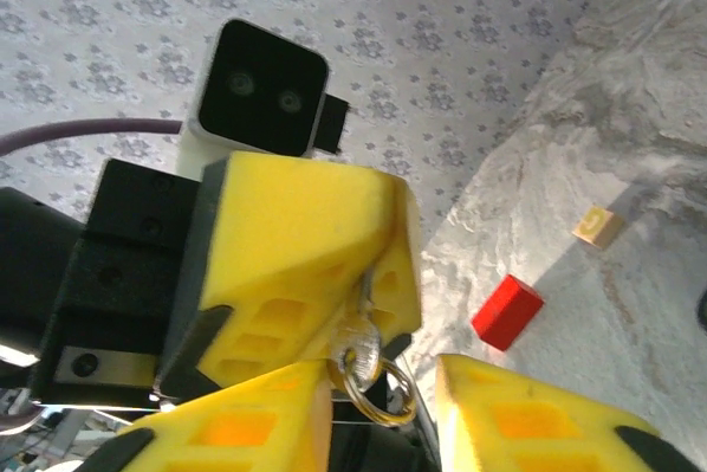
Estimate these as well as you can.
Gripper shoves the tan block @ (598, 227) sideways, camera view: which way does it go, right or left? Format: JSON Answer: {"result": "right"}
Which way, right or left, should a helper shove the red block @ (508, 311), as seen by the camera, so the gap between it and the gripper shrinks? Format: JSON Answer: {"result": "left"}
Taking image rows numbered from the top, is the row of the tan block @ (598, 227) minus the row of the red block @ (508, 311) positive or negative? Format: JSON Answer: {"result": "negative"}
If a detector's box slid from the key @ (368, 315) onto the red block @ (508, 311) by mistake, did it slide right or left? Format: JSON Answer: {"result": "right"}
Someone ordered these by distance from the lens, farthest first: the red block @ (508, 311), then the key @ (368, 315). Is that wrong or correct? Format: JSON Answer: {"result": "correct"}
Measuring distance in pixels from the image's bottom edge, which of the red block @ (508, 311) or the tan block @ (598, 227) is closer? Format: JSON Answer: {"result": "the red block"}
